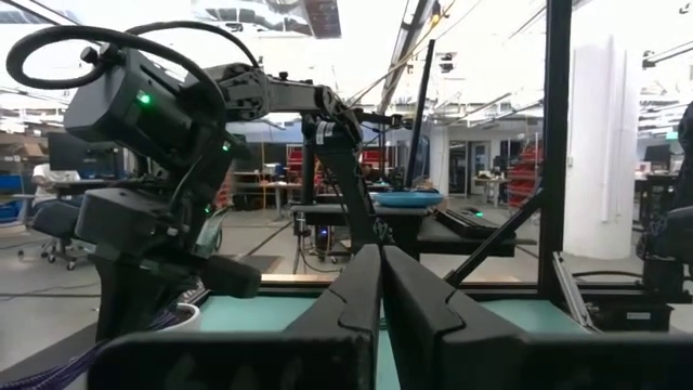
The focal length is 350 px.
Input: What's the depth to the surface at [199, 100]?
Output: Roughly 12.2 in.
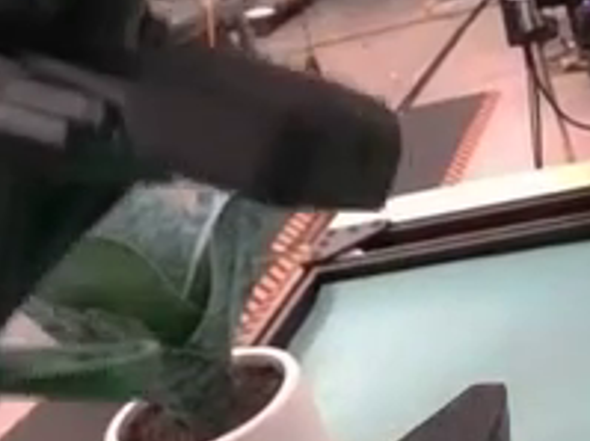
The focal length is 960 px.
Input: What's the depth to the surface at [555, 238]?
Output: Roughly 34.3 in.
